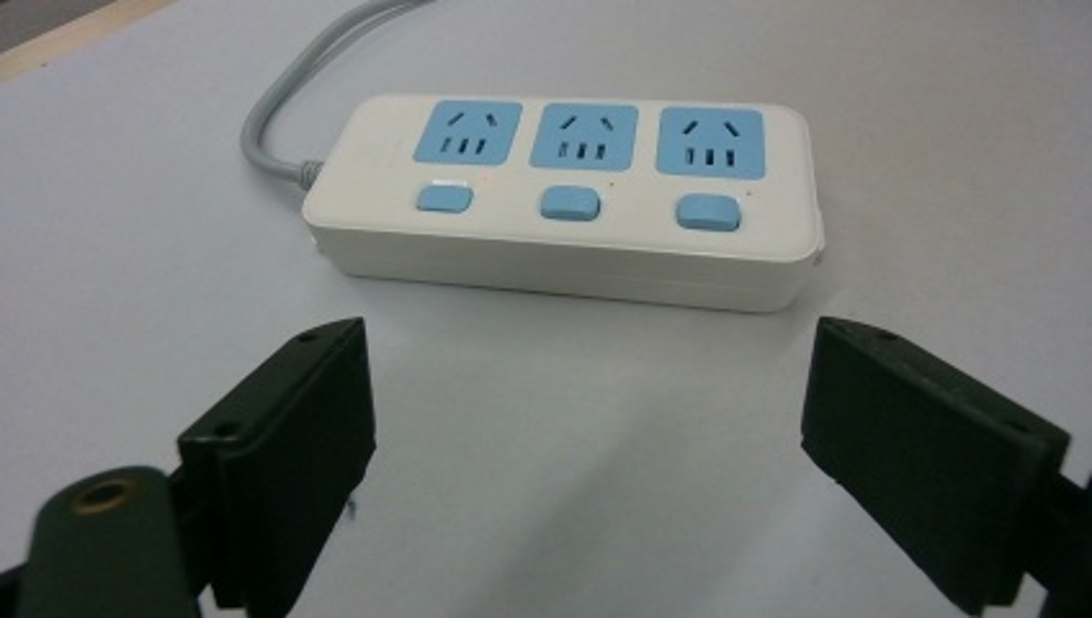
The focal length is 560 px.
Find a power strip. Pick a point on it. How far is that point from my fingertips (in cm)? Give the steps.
Where the fingertips would meet: at (593, 346), depth: about 11.4 cm
Power strip: at (627, 199), depth: about 17.8 cm
Forward = object depth - fingertip depth = 17.8 - 11.4 = 6.4 cm
Right of the fingertips: about 1.6 cm
Down from the fingertips: about -4.2 cm
Total distance = sqrt(forward^2 + right^2 + down^2) = sqrt(6.4^2 + 1.6^2 + (-4.2)^2) = 7.8 cm
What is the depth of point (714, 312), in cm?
18.6
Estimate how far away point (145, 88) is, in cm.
29.3
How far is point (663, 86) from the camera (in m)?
0.26
